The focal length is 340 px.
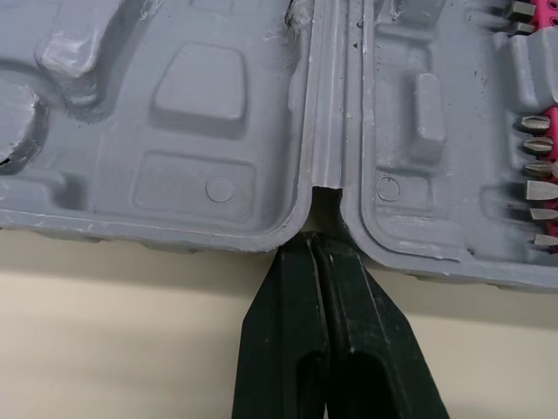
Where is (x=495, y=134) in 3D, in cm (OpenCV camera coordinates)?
(7.3, -2.6, 11.4)

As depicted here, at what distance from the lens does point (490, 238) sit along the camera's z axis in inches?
4.00

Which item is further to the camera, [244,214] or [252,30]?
[252,30]

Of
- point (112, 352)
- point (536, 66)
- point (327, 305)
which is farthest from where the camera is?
point (536, 66)

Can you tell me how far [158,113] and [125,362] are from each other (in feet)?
0.232

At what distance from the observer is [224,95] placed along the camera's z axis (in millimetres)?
105

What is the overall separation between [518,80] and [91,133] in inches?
5.49

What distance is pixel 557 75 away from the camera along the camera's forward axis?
10.6cm

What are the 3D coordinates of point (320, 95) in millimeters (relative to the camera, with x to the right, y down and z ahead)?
(11, -31, 92)

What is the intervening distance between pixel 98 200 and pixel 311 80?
0.066 meters

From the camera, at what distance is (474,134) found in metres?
0.114

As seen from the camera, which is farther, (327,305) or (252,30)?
(252,30)

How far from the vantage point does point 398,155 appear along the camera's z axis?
10.6 centimetres

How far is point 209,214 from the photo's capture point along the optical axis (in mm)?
94

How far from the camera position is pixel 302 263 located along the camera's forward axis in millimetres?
73

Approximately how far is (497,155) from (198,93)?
0.099 m

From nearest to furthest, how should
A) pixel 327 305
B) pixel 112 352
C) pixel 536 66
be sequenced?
1. pixel 327 305
2. pixel 112 352
3. pixel 536 66

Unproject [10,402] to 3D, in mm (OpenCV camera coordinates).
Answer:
(-69, 48, 86)

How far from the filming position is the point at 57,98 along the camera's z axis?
3.86 inches

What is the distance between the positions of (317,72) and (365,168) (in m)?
0.031

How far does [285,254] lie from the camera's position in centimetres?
7.5

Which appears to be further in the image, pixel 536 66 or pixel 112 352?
pixel 536 66

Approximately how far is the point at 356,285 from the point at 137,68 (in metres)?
0.093
